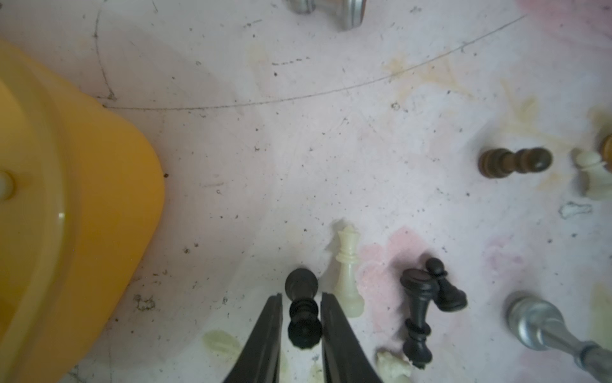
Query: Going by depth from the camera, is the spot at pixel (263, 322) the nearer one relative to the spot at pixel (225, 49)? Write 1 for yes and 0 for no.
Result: 1
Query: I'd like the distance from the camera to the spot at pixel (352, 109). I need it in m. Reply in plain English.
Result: The spot at pixel (352, 109) lies at roughly 0.121 m from the camera.
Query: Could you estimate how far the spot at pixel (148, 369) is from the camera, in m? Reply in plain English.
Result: The range from the camera to the spot at pixel (148, 369) is 0.126 m.
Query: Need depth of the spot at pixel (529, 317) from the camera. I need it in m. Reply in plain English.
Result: The spot at pixel (529, 317) sits 0.115 m from the camera.
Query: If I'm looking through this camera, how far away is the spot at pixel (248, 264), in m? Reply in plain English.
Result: The range from the camera to the spot at pixel (248, 264) is 0.124 m.
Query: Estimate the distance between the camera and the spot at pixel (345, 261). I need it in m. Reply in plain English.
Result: From the lens, the spot at pixel (345, 261) is about 0.112 m away.
